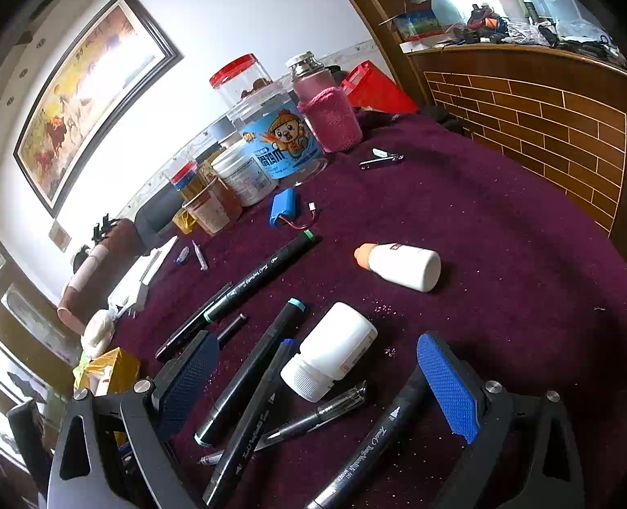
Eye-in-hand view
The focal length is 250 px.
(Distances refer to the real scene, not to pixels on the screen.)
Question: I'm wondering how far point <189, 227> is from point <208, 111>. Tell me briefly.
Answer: Close to 1.264 m.

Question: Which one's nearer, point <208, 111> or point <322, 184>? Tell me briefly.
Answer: Point <322, 184> is closest.

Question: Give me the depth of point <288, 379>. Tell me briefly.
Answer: Around 0.131 m.

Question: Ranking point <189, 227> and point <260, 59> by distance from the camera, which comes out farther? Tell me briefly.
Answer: I think point <260, 59>.

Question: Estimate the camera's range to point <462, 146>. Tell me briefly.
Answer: Estimated at 0.229 m.

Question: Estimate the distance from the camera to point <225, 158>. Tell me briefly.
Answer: Around 0.386 m.

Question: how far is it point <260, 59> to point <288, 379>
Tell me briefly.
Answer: Roughly 1.735 m.

